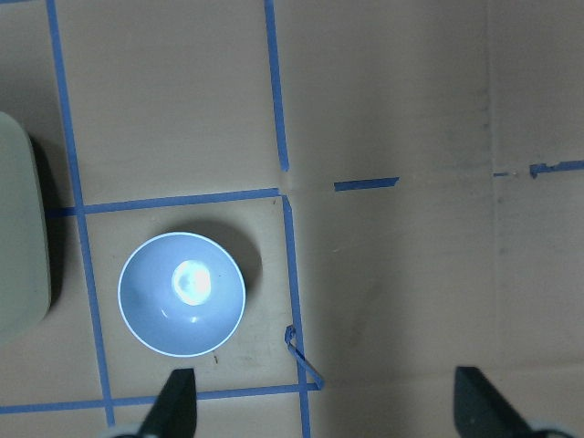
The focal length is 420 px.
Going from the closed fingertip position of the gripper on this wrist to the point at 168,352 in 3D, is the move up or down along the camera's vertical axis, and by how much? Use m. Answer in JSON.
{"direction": "down", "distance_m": 0.091}

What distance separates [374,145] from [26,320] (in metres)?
0.440

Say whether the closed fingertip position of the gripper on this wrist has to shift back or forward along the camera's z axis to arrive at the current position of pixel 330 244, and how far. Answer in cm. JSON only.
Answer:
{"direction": "forward", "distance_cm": 33.3}

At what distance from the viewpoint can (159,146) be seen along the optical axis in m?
0.483

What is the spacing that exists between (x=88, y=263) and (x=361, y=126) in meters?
0.358

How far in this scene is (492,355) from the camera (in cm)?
50.6

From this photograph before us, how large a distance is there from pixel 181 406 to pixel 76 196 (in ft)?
1.427

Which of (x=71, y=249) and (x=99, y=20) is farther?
(x=71, y=249)

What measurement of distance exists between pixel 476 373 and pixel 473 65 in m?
0.418

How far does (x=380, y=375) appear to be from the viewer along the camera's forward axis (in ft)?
1.677

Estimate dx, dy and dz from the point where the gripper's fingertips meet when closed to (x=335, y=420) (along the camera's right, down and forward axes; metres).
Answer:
(0.037, 0.190, 0.359)

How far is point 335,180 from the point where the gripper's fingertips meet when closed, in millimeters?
341

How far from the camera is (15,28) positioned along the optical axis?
1.539 feet

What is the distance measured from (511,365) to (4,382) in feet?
2.039

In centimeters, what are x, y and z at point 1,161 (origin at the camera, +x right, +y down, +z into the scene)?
(-31.5, -6.1, 44.9)

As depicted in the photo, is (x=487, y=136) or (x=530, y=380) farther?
(x=530, y=380)

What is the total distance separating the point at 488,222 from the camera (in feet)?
1.592

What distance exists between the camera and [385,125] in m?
0.476

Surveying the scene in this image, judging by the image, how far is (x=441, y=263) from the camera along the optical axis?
19.40 inches

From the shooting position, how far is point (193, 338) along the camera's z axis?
0.487 m

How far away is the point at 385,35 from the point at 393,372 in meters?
0.392

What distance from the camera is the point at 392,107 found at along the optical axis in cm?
47.3

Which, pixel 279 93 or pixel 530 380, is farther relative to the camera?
pixel 530 380

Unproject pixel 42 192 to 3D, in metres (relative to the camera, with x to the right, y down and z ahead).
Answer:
(-0.295, -0.031, 0.491)

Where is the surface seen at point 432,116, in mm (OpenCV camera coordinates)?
(154, -114, 473)
